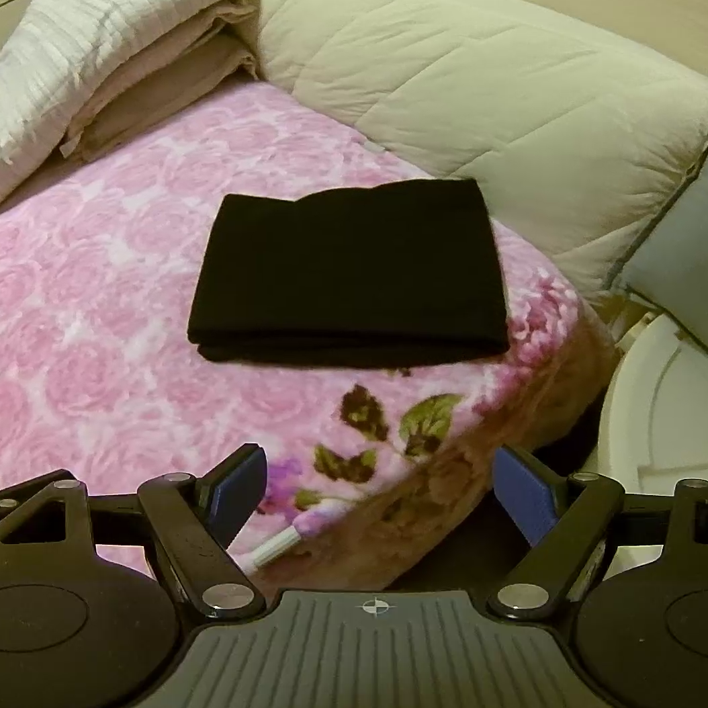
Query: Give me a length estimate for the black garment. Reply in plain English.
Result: Roughly 36.0 cm.
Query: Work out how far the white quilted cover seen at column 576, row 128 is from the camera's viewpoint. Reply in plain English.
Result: I'd estimate 52.7 cm.
